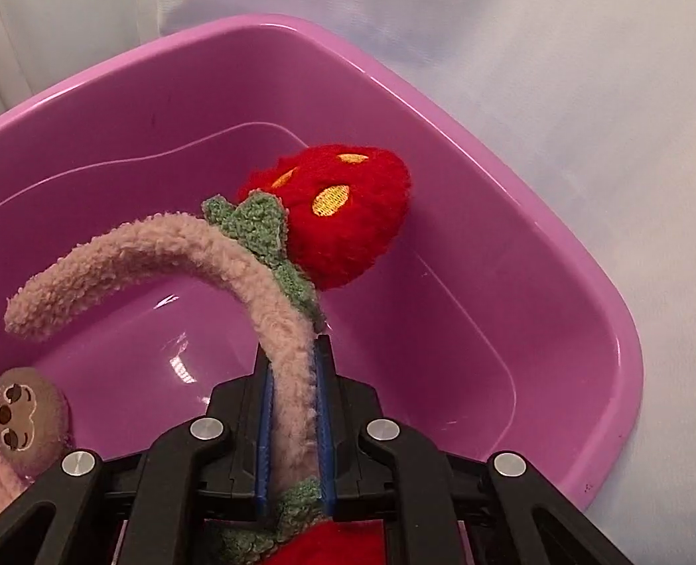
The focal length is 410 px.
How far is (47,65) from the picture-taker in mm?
265

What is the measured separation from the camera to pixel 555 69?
0.13 m

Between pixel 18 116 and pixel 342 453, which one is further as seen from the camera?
pixel 18 116

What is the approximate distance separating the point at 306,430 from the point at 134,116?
169mm

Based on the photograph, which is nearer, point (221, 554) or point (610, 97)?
point (221, 554)

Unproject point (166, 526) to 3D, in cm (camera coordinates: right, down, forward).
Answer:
(-2.7, 3.9, 5.2)

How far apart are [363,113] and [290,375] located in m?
0.13

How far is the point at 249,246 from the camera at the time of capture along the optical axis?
0.12 meters

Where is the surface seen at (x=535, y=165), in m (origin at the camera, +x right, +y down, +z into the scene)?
(0.086, -0.051, 0.167)

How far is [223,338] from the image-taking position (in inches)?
11.29

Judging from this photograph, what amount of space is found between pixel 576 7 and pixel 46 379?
35.5 centimetres

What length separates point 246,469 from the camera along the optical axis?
7.2cm

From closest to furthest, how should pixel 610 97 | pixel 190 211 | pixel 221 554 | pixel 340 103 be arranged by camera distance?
pixel 221 554 → pixel 610 97 → pixel 340 103 → pixel 190 211

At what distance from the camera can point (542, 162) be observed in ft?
0.54

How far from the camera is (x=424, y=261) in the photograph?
0.20 metres

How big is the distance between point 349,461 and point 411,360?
0.17 m

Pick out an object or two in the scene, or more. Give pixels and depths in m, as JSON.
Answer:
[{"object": "fuzzy pink headband", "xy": [184, 260], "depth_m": 0.125}]

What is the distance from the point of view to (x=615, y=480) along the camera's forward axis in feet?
0.41
